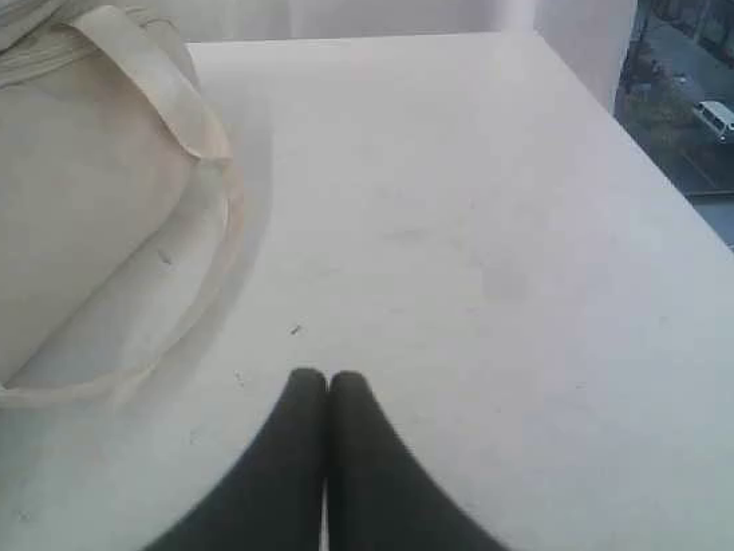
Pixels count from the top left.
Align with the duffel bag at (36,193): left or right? left
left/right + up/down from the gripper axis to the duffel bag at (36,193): left: 14.4 centimetres, down: 2.0 centimetres
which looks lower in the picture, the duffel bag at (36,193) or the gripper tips the gripper tips
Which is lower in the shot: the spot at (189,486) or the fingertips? the spot at (189,486)
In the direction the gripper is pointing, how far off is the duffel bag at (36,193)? 22.5 centimetres
